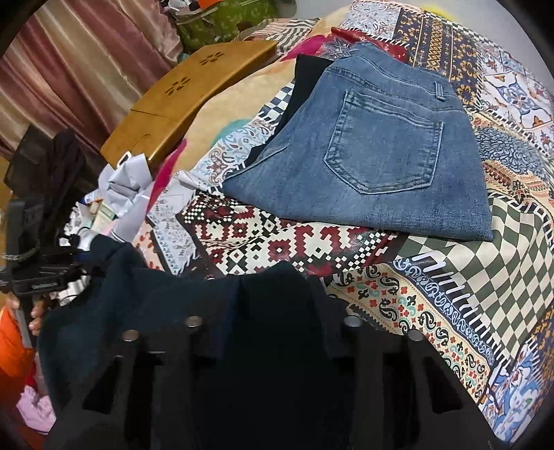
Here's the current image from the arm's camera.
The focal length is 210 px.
Could you estimate how far the spot at (168, 344) is from the camera, in m? Format: JSON
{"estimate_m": 0.063}
Please compute the straight-line distance between the spot at (160, 156) and the spot at (411, 179). I need it in m. Format: JSON
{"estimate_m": 0.412}
Where along the depth axis is the spot at (411, 179), counting from the camera, in m? Format: JSON
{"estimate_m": 0.143}
Along the viewing direction, how far away is the spot at (380, 311), in m? Format: JSON
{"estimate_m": 0.104}
Check: the spot at (160, 156) nearer than 0.2 m to camera? Format: JSON
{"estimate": false}
Which would the camera see as farther away: the spot at (117, 236) or the spot at (280, 56)? Format: JSON
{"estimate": "spot at (280, 56)"}
What's the distance to the spot at (194, 188) from the camera position, in m? Format: JSON
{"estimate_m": 0.250}
